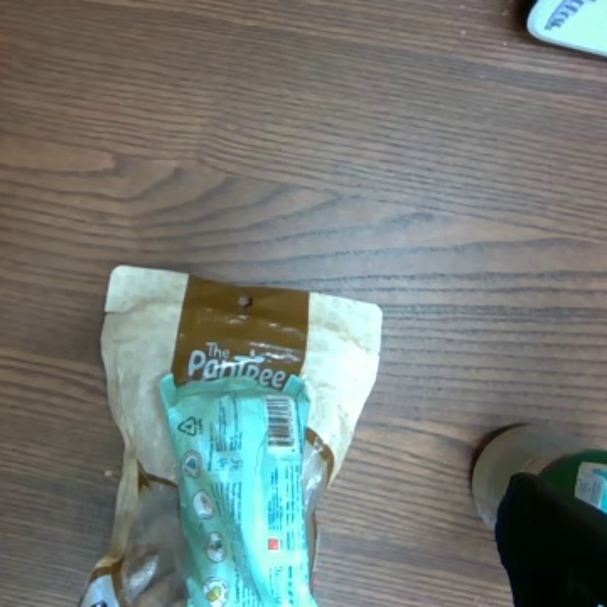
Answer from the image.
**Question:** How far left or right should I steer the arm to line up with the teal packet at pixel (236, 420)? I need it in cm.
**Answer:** Around 0.4 cm to the right.

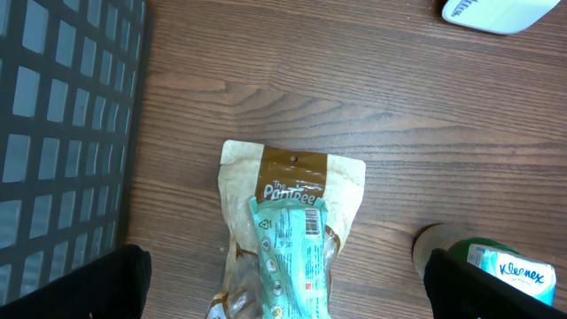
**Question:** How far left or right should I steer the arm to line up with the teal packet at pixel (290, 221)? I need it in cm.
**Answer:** Around 0.6 cm to the right.

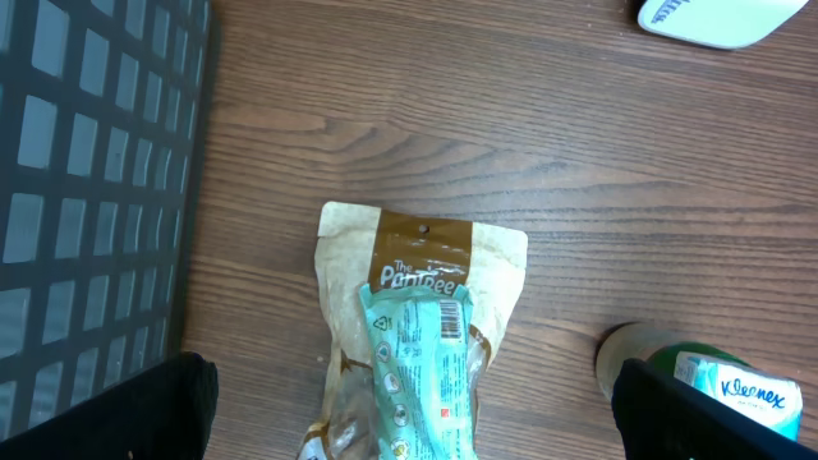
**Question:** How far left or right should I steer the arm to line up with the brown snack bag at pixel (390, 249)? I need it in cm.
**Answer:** Around 1.4 cm to the left.

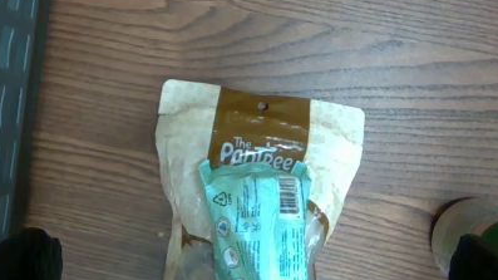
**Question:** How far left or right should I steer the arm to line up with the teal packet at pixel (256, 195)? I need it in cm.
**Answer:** Around 0.4 cm to the right.

